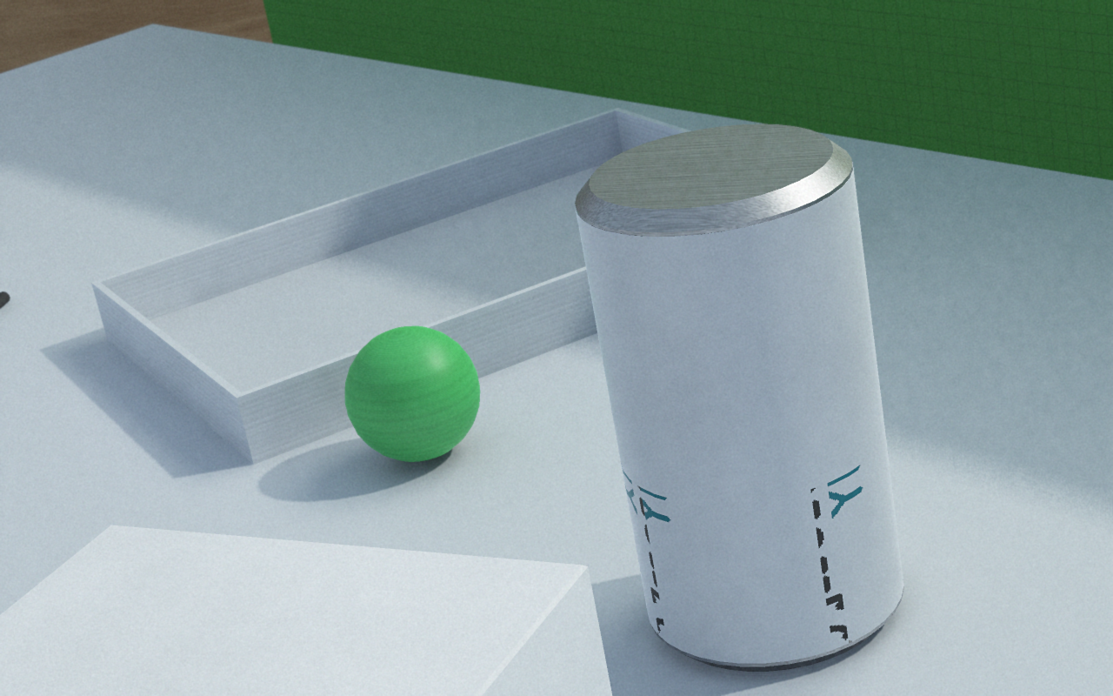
Of the ball at (412, 393) and the can at (745, 392), which sits deeper in the scene? Reply in plain English. Answer: The ball is more distant.
Of the tray at (371, 285) and the spot at (304, 532), which sits deeper in the scene? Reply in plain English. Answer: The tray at (371, 285) is more distant.
Of the spot at (583, 415) and the spot at (575, 598), which sits deeper in the scene? Reply in plain English. Answer: The spot at (583, 415) is more distant.
